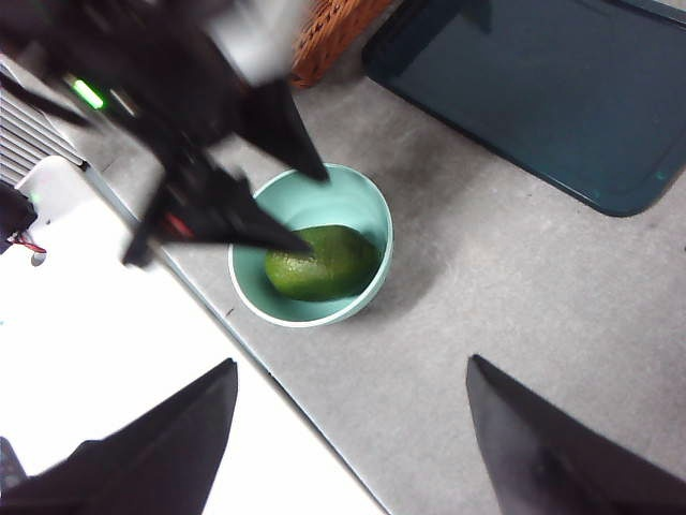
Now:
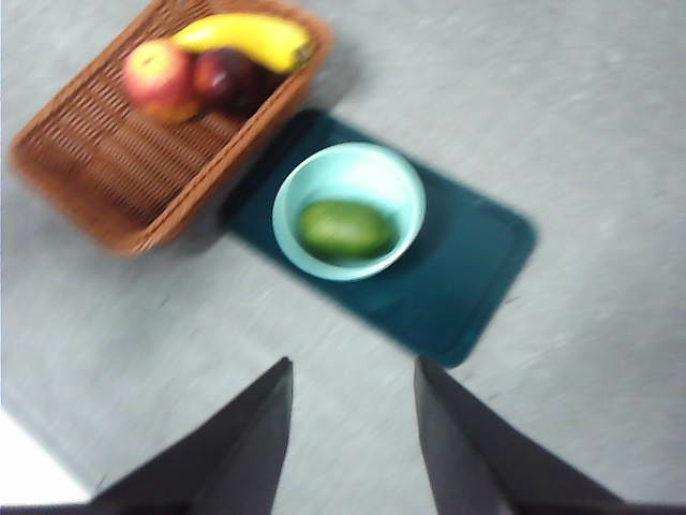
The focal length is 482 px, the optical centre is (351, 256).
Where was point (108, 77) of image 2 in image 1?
out of view
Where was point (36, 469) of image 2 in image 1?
[172, 293]
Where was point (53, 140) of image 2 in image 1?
out of view
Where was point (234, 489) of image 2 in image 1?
on the gripper
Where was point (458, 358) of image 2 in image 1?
[646, 200]
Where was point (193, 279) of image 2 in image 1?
[331, 121]
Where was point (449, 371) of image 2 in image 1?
[632, 216]
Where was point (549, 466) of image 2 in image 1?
on the gripper
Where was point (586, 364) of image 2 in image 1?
out of view
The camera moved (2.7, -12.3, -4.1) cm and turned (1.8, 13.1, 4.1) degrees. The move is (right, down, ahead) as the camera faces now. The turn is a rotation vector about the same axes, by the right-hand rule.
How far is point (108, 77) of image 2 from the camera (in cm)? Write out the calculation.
Match in image 1: out of view, so can't triangulate
Depth ≈ 49.2 cm
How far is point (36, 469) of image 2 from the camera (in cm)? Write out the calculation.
Match in image 1: (172, 293)
Lens distortion: small
Without the rotation = (172, 293) rotated by (-1.8, -13.1, -4.1) degrees = (36, 332)
Parallax in y = 332 - 469 = -137 px
Pixels from centre = 332 - 256 = 76 px
Depth = (focal length · move down - pixels from centre · move ahead) / parallax = (482 · (-12.3) - 76 · (-4.1)) / (-137) = (-5928.6 - (-311.6)) / (-137) = -5617 / (-137) = 41.0 cm
